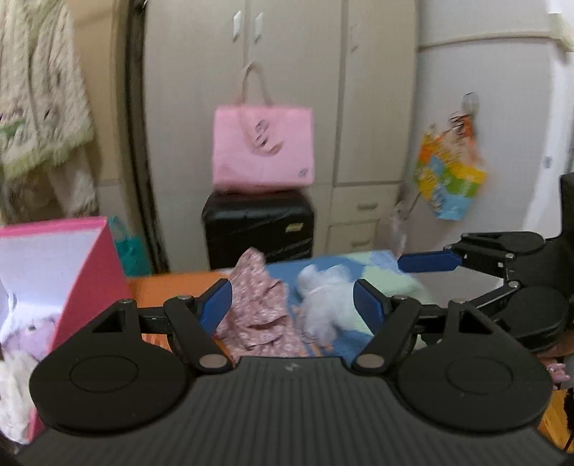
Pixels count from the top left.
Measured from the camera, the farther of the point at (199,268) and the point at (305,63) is the point at (199,268).
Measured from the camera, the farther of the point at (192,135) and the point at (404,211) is the point at (404,211).
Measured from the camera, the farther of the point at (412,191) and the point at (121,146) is the point at (412,191).
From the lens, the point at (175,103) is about 77.6 centimeters away.
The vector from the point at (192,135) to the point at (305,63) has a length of 46.6 centimeters.
